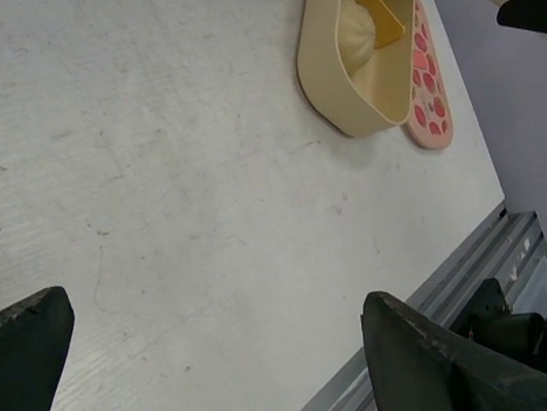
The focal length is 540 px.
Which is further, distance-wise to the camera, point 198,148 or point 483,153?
point 483,153

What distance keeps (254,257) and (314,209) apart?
3.05 inches

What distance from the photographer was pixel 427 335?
0.350 feet

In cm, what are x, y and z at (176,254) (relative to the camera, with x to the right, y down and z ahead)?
(-5.5, 2.8, 29.9)

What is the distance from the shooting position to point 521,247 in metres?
0.699

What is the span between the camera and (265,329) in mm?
336

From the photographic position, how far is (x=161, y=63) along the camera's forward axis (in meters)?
0.325

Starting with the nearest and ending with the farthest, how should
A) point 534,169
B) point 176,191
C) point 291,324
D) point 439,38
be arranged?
1. point 176,191
2. point 291,324
3. point 439,38
4. point 534,169

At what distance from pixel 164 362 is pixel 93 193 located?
9.6cm

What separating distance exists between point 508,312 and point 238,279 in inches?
15.05

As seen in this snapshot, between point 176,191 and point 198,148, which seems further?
point 198,148

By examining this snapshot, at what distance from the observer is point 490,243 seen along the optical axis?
0.637 metres

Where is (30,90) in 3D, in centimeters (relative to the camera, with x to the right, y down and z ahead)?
(-11.9, -5.6, 25.8)

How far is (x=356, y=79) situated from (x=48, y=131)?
30.1 cm

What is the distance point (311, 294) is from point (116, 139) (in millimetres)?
173

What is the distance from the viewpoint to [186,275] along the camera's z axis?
0.300 m

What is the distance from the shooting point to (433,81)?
1.931 ft

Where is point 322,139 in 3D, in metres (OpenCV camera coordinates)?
(0.038, -0.051, 0.430)

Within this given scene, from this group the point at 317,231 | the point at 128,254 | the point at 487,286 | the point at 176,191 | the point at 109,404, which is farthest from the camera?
the point at 487,286

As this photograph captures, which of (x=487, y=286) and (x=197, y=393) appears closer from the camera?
(x=197, y=393)

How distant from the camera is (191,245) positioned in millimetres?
308

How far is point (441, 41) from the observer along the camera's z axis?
2.161 ft
